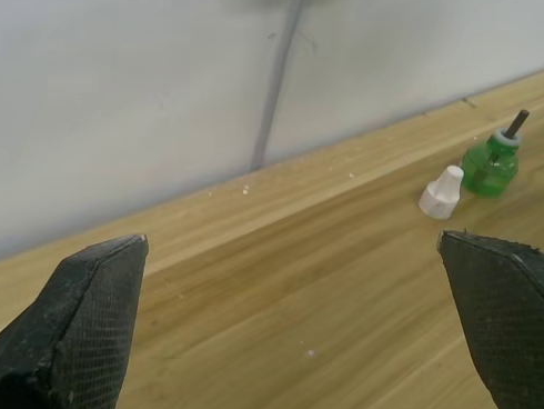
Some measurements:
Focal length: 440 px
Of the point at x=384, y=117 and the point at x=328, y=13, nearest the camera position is the point at x=328, y=13.
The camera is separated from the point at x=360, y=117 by 16 inches.
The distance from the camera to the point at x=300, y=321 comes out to 11 inches.
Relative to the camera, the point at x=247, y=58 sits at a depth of 12 inches.
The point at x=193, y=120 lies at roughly 12 inches from the camera.
